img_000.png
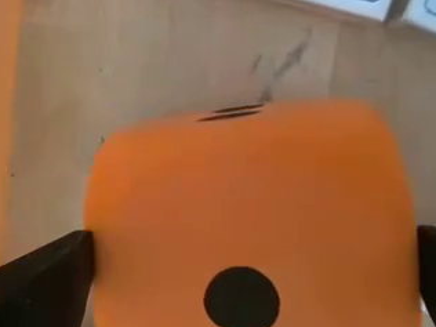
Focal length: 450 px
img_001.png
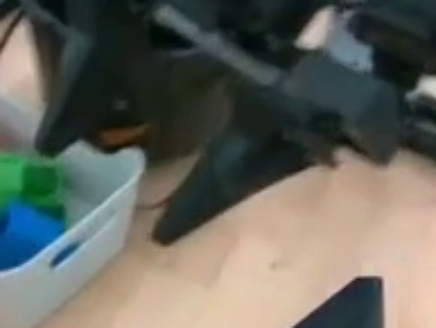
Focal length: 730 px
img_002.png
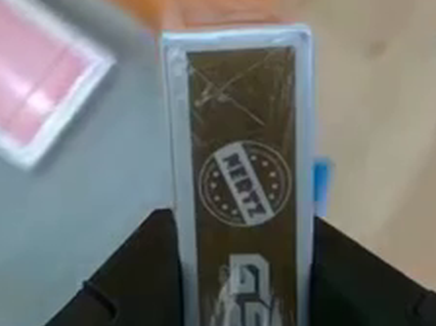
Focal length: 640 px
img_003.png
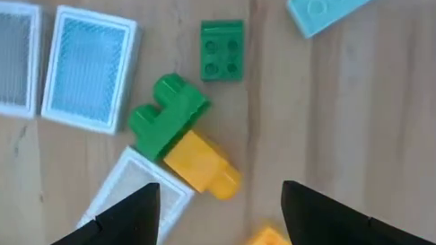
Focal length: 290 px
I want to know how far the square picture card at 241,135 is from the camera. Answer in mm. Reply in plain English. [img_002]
The camera is separated from the square picture card at 241,135 by 81 millimeters.
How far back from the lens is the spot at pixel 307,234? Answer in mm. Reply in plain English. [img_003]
The distance between the lens and the spot at pixel 307,234 is 86 millimeters.
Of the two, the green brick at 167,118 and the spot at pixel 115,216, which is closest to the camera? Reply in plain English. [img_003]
Of the green brick at 167,118 and the spot at pixel 115,216, the lower depth value goes to the spot at pixel 115,216.
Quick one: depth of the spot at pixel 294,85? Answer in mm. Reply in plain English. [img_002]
The depth of the spot at pixel 294,85 is 80 millimeters.
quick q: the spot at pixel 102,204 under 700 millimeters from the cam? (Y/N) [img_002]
Y.
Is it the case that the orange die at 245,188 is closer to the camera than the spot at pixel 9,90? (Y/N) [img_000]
Y.
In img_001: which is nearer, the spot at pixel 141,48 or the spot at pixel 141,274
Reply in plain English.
The spot at pixel 141,48 and the spot at pixel 141,274 differ in depth, and the closer of them is the spot at pixel 141,48.
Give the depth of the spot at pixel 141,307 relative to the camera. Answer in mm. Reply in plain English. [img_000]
The spot at pixel 141,307 is at a depth of 103 millimeters.
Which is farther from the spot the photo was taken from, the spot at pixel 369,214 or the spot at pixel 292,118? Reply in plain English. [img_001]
Of the pair the spot at pixel 369,214 and the spot at pixel 292,118, the one farther out is the spot at pixel 369,214.
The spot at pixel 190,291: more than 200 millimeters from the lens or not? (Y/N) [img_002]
N.
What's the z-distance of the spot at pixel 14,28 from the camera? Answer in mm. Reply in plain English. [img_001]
The camera is separated from the spot at pixel 14,28 by 741 millimeters.
